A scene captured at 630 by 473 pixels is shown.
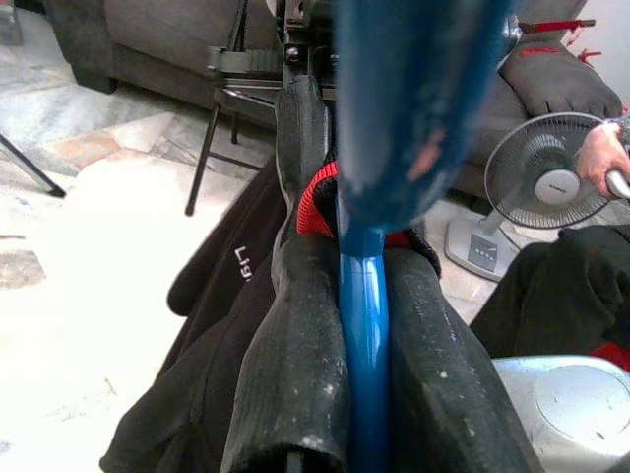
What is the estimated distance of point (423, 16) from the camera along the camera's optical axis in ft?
0.179

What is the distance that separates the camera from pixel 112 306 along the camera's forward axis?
911mm

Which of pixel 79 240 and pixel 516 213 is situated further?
pixel 516 213

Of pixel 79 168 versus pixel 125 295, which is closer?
pixel 125 295

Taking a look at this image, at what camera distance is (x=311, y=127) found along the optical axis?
12.0 cm

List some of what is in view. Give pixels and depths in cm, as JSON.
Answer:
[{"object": "fan", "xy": [546, 188], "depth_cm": 114.0}]

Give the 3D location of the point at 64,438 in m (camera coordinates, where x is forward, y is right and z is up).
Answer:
(0.720, -0.461, -0.361)

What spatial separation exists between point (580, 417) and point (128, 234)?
1.052 metres

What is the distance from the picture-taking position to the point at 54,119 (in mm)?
1282

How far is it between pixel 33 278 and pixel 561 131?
138.4 centimetres

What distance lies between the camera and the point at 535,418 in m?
0.283

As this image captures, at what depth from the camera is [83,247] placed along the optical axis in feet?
3.242

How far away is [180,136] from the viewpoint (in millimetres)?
1413

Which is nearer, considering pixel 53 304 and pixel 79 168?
pixel 53 304

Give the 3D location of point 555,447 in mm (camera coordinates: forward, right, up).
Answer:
(272, 165, -143)

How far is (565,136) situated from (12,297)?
1.425 metres

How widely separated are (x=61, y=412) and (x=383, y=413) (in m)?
0.895

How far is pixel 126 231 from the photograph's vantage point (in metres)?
1.063
